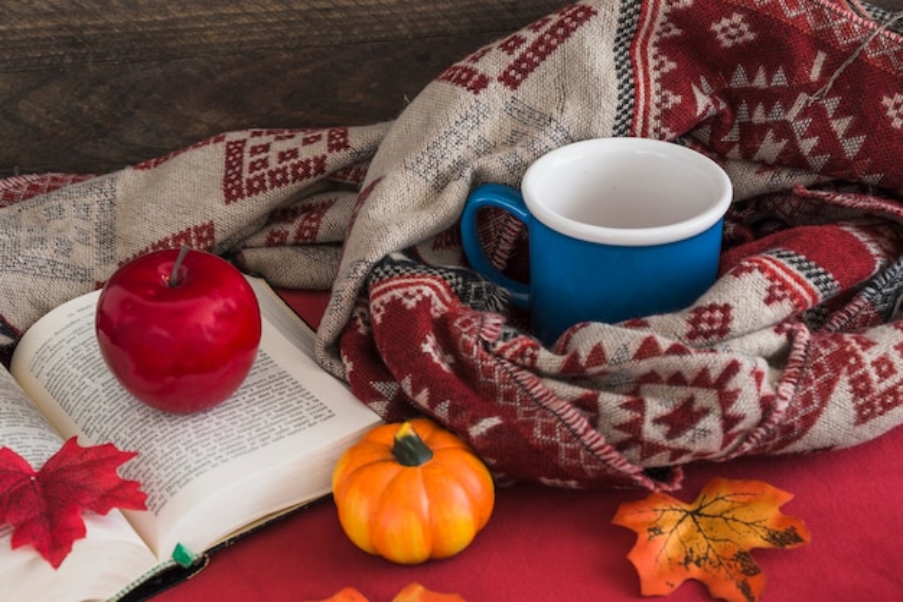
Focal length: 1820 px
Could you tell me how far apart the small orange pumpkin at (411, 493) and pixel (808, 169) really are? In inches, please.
9.6in

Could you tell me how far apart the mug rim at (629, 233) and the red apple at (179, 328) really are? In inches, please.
7.3in

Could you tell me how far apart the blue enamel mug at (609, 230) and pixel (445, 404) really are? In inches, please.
3.8in

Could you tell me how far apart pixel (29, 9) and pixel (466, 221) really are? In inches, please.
10.5in

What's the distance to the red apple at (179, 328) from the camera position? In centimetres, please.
73.1cm

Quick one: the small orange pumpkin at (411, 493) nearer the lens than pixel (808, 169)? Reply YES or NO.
YES

